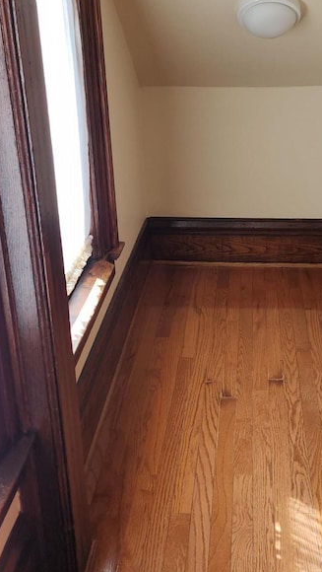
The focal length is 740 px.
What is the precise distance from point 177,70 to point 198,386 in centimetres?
140

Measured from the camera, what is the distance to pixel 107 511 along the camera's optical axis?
2.02 m

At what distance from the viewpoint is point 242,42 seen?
2879mm

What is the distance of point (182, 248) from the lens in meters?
3.51

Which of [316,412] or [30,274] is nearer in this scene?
[30,274]

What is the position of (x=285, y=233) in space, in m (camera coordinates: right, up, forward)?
(0.58, 0.25, 3.42)

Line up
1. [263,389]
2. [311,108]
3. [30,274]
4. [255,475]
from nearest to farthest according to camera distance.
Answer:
[30,274], [255,475], [263,389], [311,108]

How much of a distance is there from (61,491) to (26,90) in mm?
869

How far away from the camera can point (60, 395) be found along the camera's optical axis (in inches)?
63.0

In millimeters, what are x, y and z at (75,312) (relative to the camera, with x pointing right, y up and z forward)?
(-247, -75, 2162)

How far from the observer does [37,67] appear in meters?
1.43

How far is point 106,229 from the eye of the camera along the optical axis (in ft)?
8.46

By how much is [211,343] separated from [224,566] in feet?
3.60

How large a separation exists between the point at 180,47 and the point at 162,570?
2.01 m

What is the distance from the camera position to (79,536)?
5.74 ft

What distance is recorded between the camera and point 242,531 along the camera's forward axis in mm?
1916

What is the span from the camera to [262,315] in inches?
118

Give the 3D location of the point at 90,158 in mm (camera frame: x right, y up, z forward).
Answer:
(-230, 417, 2413)

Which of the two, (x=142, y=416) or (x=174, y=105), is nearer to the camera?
(x=142, y=416)

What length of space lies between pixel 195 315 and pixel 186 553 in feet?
4.24

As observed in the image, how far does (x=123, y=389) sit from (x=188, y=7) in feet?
4.63

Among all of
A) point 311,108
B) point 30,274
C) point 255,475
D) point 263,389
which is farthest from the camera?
point 311,108

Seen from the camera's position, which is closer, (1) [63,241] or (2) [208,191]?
(1) [63,241]
